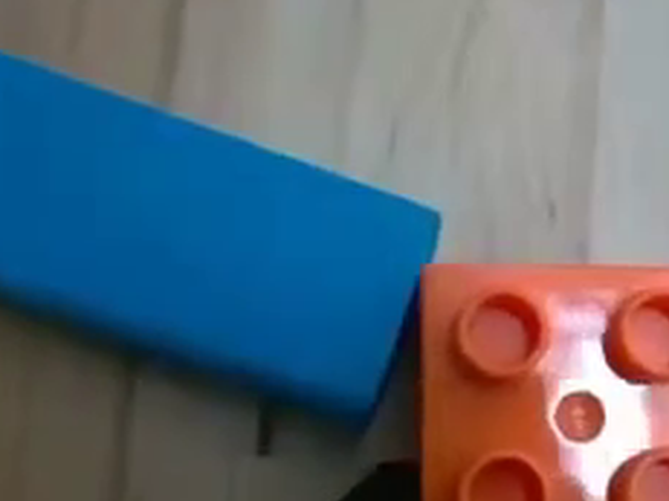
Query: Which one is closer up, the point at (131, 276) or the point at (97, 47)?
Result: It's the point at (131, 276).
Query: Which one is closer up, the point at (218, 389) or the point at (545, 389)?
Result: It's the point at (545, 389).
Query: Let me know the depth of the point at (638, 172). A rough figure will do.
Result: I'd estimate 118mm.
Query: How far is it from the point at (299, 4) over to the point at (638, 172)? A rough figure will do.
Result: roughly 48mm
